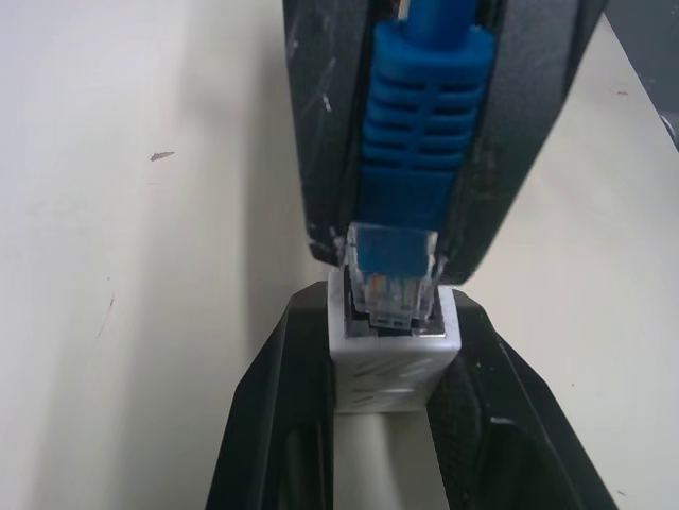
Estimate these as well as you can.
[INFO] true distance the surface at (x=88, y=482) to the surface at (x=457, y=318): 0.082 m
[INFO] dist the surface at (x=659, y=131) to the surface at (x=175, y=38): 0.182 m
[INFO] the surface at (x=158, y=437) depth from viewpoint: 0.090 m
[INFO] the surface at (x=482, y=352) distance to camera: 0.067 m
[INFO] the surface at (x=659, y=131) distance from viewpoint: 0.151 m
[INFO] sensor-to-surface at (x=175, y=38) distance: 0.155 m
[INFO] depth to the surface at (x=382, y=411): 0.087 m
[INFO] the surface at (x=88, y=482) camera range: 0.085 m
